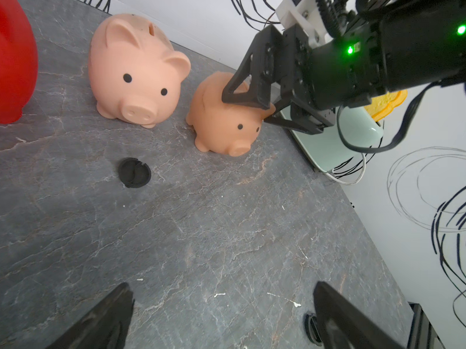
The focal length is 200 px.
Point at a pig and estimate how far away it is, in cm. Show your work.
Pixel: (137, 70)
Edges: (124, 120), (149, 20)
Apparent size = √((149 − 124)² + (120 − 20)²) = 103 px
Actual size ≈ 10.7 cm
Depth = focal length × actual size / apparent size = 200 × 10.7 / 103 = 20.8 cm
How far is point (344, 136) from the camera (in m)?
0.463
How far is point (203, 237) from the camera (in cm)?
24.8
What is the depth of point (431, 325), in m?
0.509
